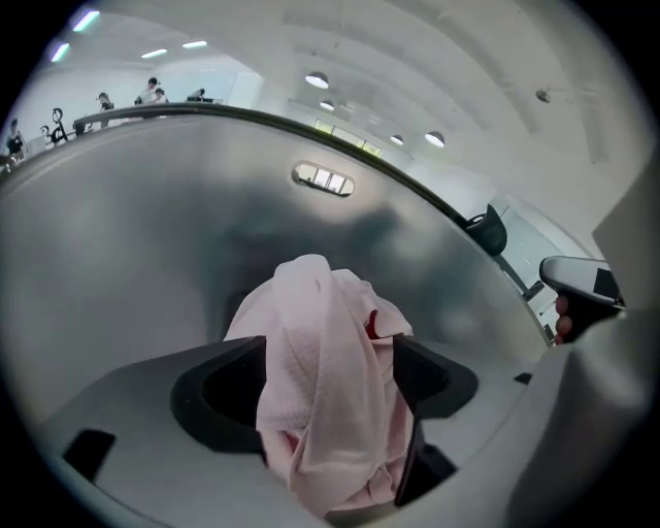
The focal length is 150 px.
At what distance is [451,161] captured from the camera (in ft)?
11.751

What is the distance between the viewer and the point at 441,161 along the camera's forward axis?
3947 mm

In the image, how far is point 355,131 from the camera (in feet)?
16.677

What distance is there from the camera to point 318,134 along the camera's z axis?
53.2 centimetres

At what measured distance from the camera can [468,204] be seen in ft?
9.853

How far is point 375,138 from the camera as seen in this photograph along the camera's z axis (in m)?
5.221
